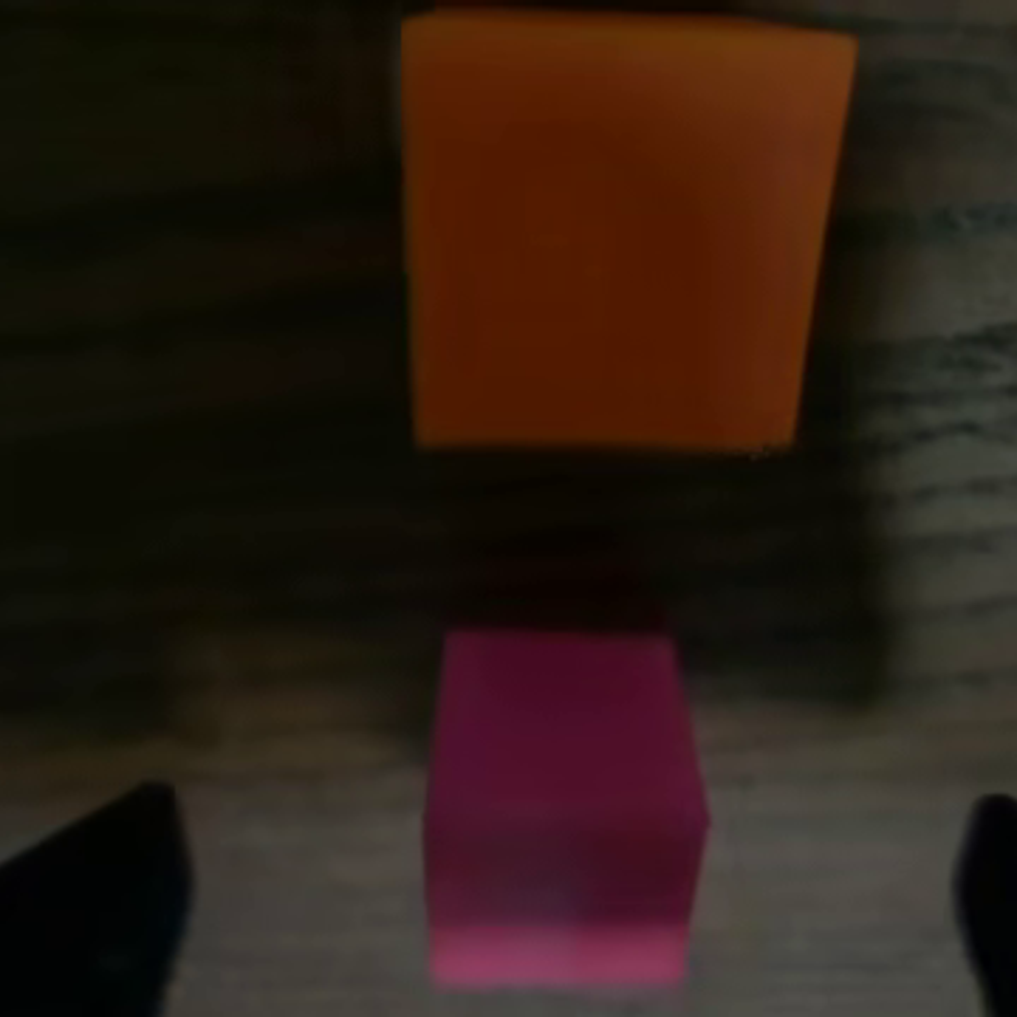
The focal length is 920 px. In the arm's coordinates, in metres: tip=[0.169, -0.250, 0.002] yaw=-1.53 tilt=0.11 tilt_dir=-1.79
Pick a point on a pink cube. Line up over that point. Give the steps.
Pink cube: at (563, 806)
Going straight down, the gripper lands at: (564, 849)
Error right in the image ≈ 0.001 m
Error up in the image ≈ 0.015 m
Image right, in the arm's axes = (cos(yaw), sin(yaw)) = (cos(-1.53), sin(-1.53)) = (0.041, -0.999)
Image up, in the arm's axes = (-sin(yaw), cos(yaw)) = (0.999, 0.041)
Move = error right * image right + error up * image up = 0.001 * (0.041, -0.999) + 0.015 * (0.999, 0.041) = (0.015, 0.000) m
Target = tip + move = (0.169, -0.250) + (0.015, 0.000) = (0.184, -0.250) m
Distance to move = sqrt(0.015^2 + 0.000^2) = 0.015 m
Lined up before moving (within 0.02 m)? 0.015 < 0.02, so yes
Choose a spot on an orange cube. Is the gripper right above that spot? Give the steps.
Orange cube: at (625, 230)
Going straight down, the gripper lands at: (564, 849)
Error right in the image ≈ 0.005 m
Error up in the image ≈ 0.065 m
Image right, in the arm's axes = (cos(yaw), sin(yaw)) = (cos(-1.53), sin(-1.53)) = (0.041, -0.999)
Image up, in the arm's axes = (-sin(yaw), cos(yaw)) = (0.999, 0.041)
Move = error right * image right + error up * image up = 0.005 * (0.041, -0.999) + 0.065 * (0.999, 0.041) = (0.065, -0.002) m
Target = tip + move = (0.169, -0.250) + (0.065, -0.002) = (0.234, -0.252) m
Distance to move = sqrt(0.065^2 + (-0.002)^2) = 0.065 m
Lined up (within 0.02 m)? 0.065 >= 0.02, so no
